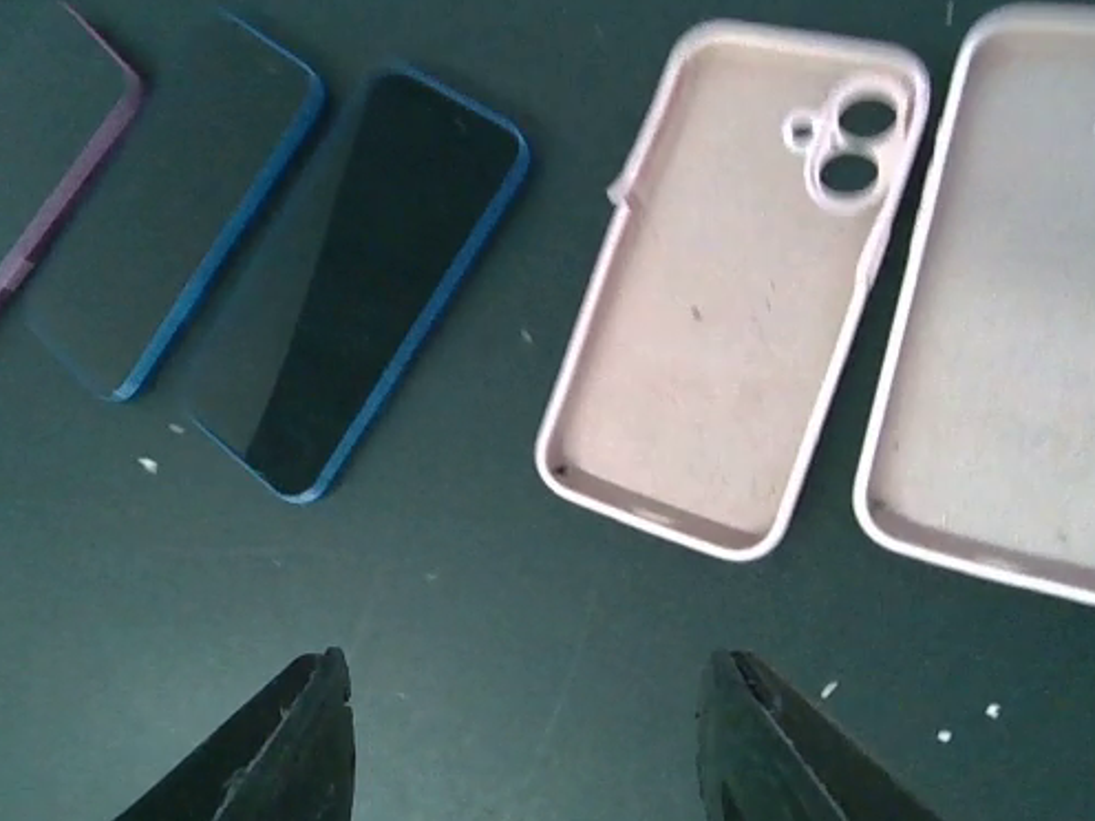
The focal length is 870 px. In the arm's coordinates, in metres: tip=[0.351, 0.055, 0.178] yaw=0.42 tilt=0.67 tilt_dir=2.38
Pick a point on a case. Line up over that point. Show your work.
Case: pixel (742, 248)
Going straight down, the gripper lands at: (689, 596)
Error right in the picture ≈ 0.021 m
Error up in the picture ≈ 0.103 m
Picture right, in the arm's axes = (cos(yaw), sin(yaw)) = (cos(0.42), sin(0.42)) = (0.913, 0.408)
Picture up, in the arm's axes = (-sin(yaw), cos(yaw)) = (-0.408, 0.913)
Move = error right × picture right + error up × picture up = 0.021 × (0.913, 0.408) + 0.103 × (-0.408, 0.913) = (-0.023, 0.103) m
Goal = tip + move = (0.351, 0.055) + (-0.023, 0.103) = (0.328, 0.158) m
Distance to move = √((-0.023)² + 0.103²) = 0.106 m
Already lined up (within 0.02 m)? 0.106 ≥ 0.02, so no
